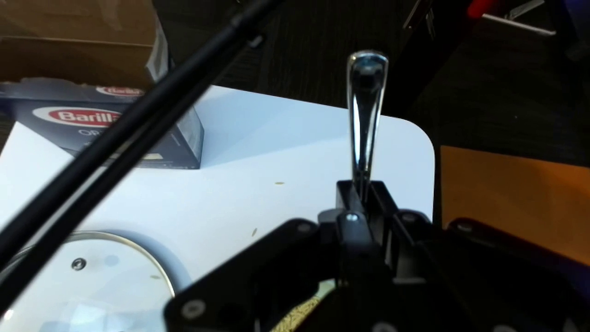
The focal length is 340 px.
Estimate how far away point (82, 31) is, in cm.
21.3
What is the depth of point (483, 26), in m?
1.266
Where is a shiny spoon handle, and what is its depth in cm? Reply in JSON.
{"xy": [367, 61], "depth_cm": 14.8}
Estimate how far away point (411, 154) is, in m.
0.352
